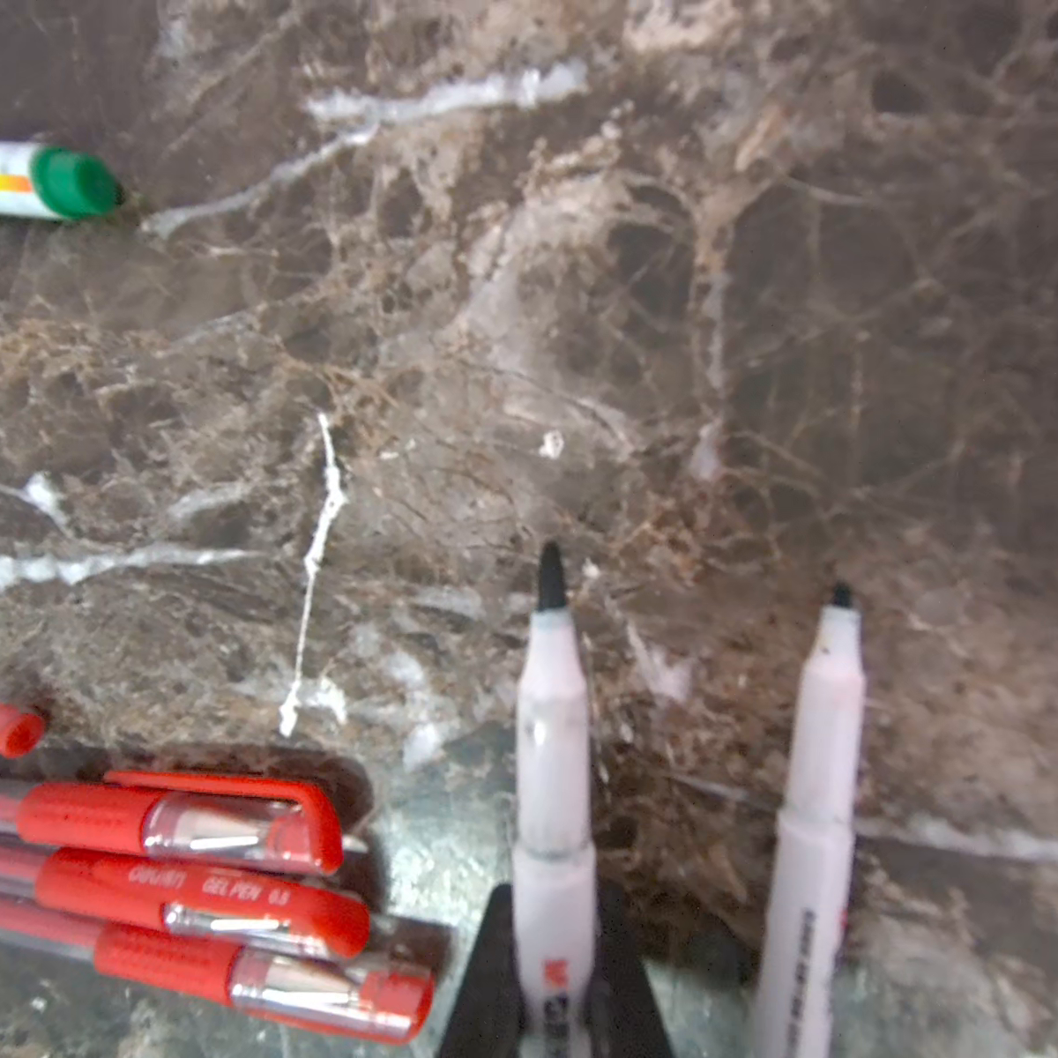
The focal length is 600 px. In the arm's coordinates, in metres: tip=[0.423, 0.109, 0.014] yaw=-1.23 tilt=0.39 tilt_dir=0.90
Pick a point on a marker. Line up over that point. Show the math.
Marker: pixel (813, 824)
Spot straight below the gripper: (547, 843)
Gap right in the picture ~ 0.039 m
Gap up in the picture ~ 0.014 m
Picture right, in the arm's axes = (cos(yaw), sin(yaw)) = (cos(-1.23), sin(-1.23)) = (0.334, -0.942)
Picture up, in the arm's axes = (-sin(yaw), cos(yaw)) = (0.942, 0.334)
Move = gap right * picture right + gap up * picture up = 0.039 * (0.334, -0.942) + 0.014 * (0.942, 0.334) = (0.026, -0.032) m
Goal = tip + move = (0.423, 0.109) + (0.026, -0.032) = (0.449, 0.077) m
Length of the move = sqrt(0.026**2 + (-0.032)**2) = 0.041 m
Already lined up (within 0.02 m)? 0.041 >= 0.02, so no
